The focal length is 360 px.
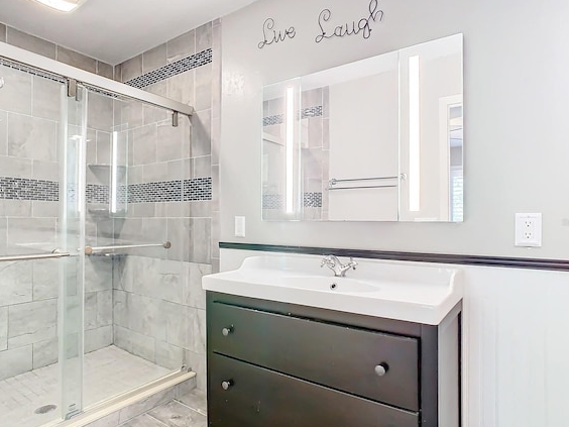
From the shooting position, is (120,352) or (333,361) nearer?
(333,361)

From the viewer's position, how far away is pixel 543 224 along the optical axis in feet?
4.19

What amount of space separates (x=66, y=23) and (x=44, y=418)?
2274 mm

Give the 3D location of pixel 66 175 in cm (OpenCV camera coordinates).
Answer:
(-121, -21, 199)

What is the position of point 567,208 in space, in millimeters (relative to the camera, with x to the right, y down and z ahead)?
(957, -16, 1244)

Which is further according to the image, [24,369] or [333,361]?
[24,369]

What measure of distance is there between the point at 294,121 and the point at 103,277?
1567 millimetres

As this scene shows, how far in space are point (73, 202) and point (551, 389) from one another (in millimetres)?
2301

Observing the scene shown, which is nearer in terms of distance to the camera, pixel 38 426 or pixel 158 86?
pixel 38 426

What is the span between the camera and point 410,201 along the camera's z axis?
1.55m

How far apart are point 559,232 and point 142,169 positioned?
7.30 feet

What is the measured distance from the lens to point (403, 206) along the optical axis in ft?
5.14

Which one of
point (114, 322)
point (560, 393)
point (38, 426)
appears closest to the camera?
point (560, 393)

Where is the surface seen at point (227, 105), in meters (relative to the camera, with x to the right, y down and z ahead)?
(-0.34, -0.65, 2.18)

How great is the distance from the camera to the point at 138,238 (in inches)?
94.0

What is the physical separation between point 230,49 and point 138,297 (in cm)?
172

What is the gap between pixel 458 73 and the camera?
1.45 m

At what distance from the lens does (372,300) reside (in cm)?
118

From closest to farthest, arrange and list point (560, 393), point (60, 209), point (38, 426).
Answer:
point (560, 393)
point (38, 426)
point (60, 209)

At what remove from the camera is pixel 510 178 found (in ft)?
4.40

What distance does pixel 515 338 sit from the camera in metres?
1.32

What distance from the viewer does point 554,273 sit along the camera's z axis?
1259mm

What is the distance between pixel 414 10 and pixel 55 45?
7.71 ft
